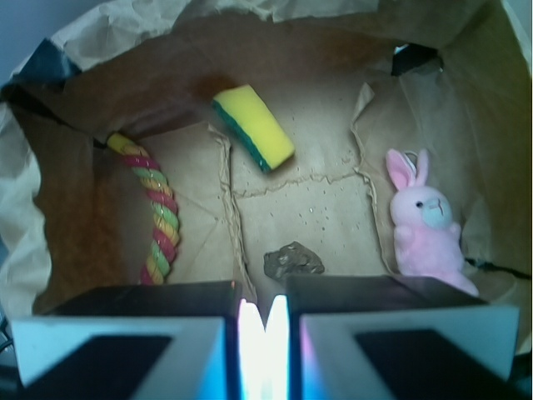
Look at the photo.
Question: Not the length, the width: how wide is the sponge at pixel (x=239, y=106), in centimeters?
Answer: 3

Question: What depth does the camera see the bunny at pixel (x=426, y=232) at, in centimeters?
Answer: 17

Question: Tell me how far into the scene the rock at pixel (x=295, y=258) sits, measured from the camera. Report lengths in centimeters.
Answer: 21

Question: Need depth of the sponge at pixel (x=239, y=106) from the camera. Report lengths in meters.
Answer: 0.19

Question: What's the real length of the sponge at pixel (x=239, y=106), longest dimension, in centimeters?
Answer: 6

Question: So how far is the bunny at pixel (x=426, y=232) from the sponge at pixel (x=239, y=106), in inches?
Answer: 6

